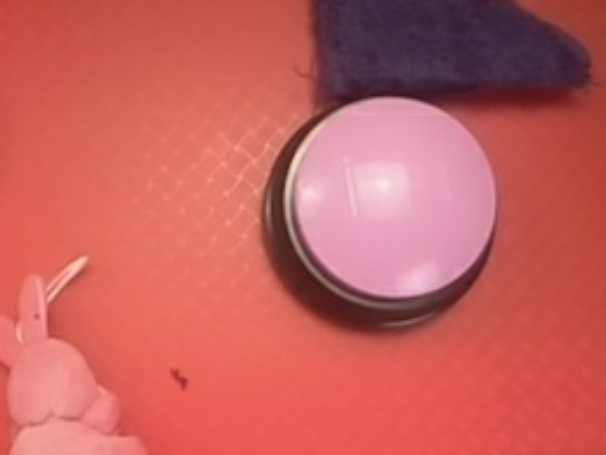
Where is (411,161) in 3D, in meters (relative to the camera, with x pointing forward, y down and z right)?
(0.315, -0.025, 0.042)

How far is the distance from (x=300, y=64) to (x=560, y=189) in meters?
0.123

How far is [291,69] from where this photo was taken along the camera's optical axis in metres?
0.353

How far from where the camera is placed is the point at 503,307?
0.336 meters

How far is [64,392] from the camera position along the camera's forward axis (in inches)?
11.13

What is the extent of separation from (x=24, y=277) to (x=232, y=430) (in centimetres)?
10.8

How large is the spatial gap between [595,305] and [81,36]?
248 millimetres

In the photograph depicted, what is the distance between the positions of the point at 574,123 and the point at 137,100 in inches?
7.42

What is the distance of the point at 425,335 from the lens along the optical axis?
12.97 inches

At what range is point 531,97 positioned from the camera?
36.0 centimetres

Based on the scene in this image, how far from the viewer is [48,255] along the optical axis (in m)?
0.320

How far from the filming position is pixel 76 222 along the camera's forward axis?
32.4 cm

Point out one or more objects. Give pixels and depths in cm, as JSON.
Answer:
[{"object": "red tray", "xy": [175, 78], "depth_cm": 34.5}, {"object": "pink plush toy", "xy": [57, 430], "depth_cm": 27.7}, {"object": "pink-topped button", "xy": [387, 208], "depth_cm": 31.0}, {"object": "small dark purple fuzzy rag", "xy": [423, 20], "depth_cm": 35.4}]

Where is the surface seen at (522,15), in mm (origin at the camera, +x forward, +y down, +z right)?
(363, -91, 94)

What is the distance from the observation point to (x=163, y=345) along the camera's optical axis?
0.315 m
